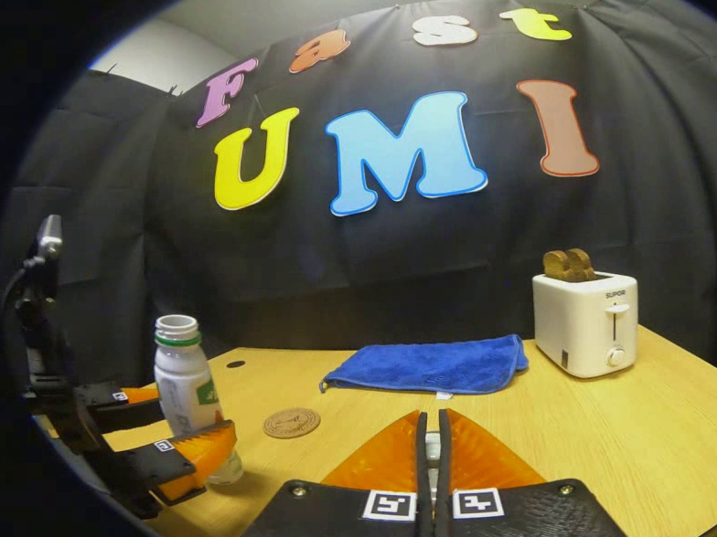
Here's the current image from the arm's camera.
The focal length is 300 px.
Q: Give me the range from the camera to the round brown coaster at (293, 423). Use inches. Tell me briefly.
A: 14.4 inches or so.
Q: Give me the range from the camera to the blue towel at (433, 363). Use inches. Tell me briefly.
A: 17.5 inches or so.
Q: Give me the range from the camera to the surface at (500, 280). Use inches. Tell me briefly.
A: 21.5 inches or so.
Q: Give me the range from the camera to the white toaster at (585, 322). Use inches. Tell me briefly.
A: 11.4 inches or so.
